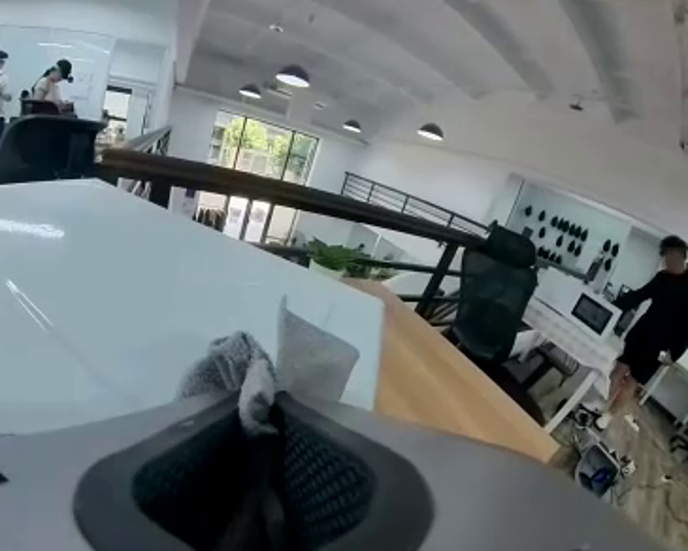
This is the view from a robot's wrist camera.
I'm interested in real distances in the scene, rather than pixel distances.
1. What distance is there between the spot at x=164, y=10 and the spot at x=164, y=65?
0.94 meters
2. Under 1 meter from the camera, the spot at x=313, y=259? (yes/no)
Yes
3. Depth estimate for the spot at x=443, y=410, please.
0.61 meters
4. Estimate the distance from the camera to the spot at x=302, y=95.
6.00 meters
